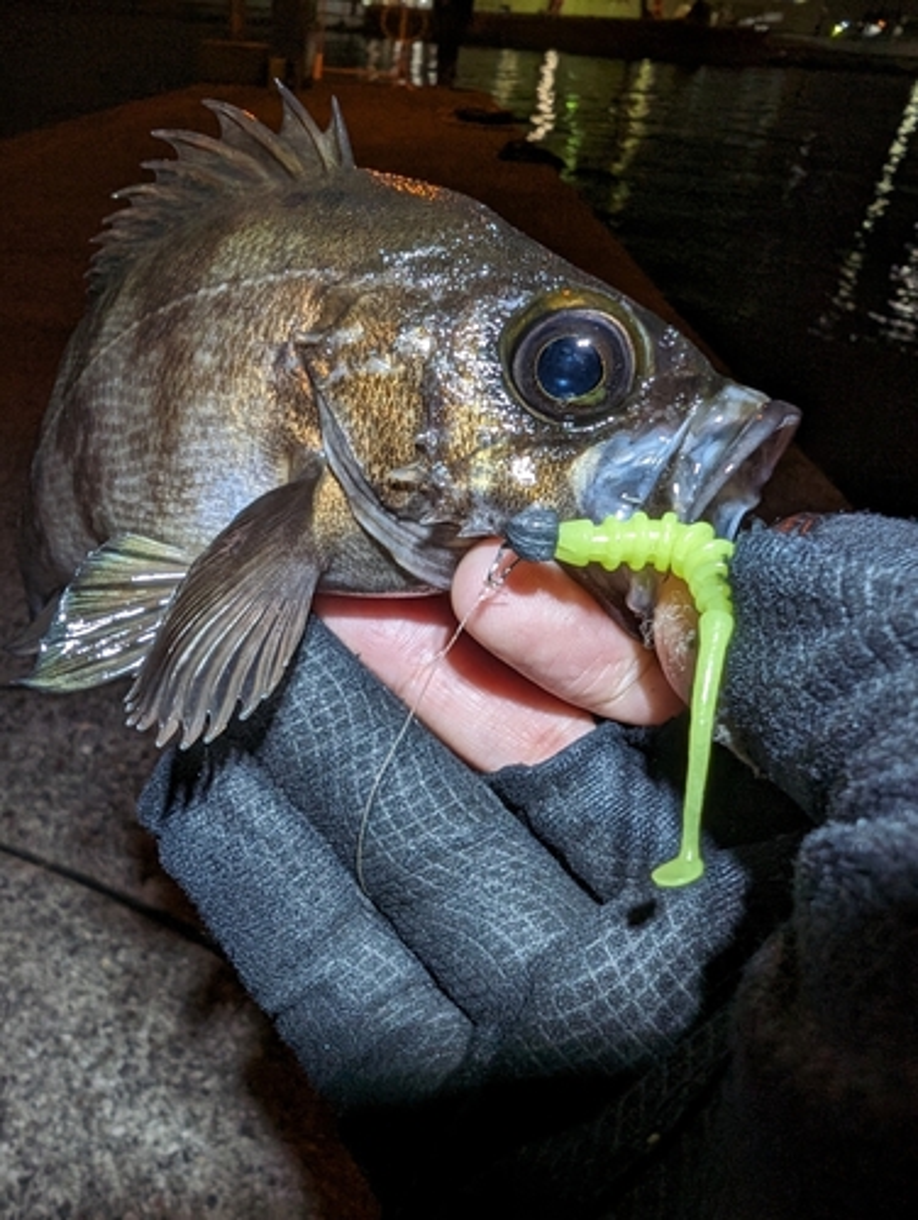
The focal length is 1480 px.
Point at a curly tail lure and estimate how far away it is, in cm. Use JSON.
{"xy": [709, 601], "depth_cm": 20.7}
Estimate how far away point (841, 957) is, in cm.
16.7
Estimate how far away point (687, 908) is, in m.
0.233
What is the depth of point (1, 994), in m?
0.276
